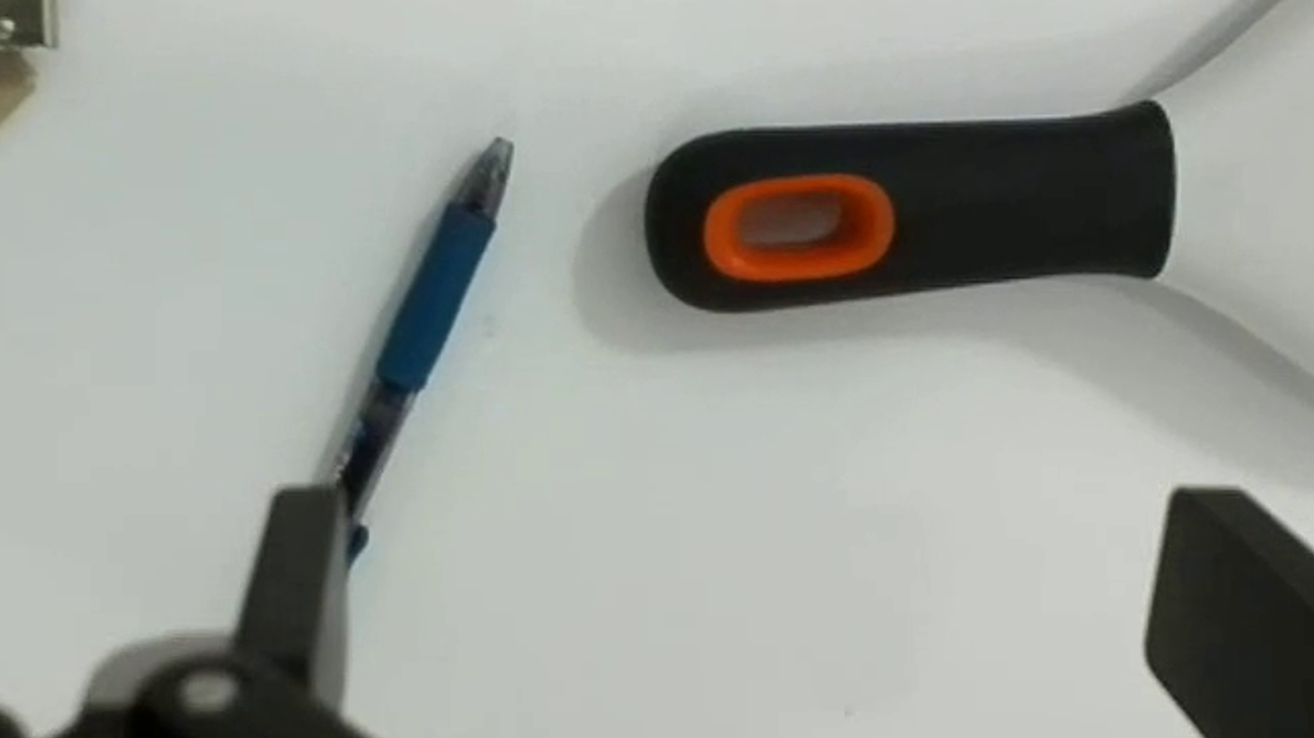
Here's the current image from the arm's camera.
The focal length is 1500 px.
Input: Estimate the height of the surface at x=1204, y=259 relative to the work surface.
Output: About 1.0 inches
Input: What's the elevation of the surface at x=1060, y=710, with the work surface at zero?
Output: About 0.0 inches
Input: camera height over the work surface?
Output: About 12.1 inches
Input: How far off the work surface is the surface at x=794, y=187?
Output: About 0.9 inches
